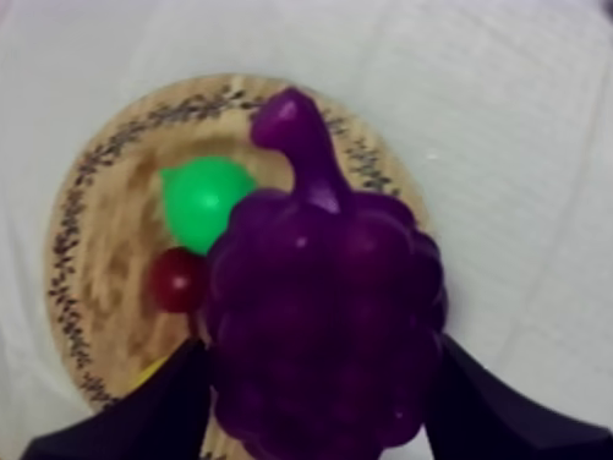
[INFO] the spot at pixel 29,163 range from camera (metres): 0.396
[INFO] the small red fruit at 178,280/the round wooden board at 89,257 farther from lens: round wooden board
[INFO] the spot at pixel 299,53 distance to camera (metres): 0.354
[INFO] range to the spot at pixel 537,256 (metres): 0.318
[INFO] est. distance the spot at pixel 299,53 to the small red fruit at 178,280 (metres): 0.196
[INFO] the spot at pixel 549,51 depth estimate (metres): 0.318
[INFO] the spot at pixel 283,20 distance to camera (metres): 0.357
[INFO] the spot at pixel 549,51 ↔ the round wooden board at 89,257 distance (metres): 0.414
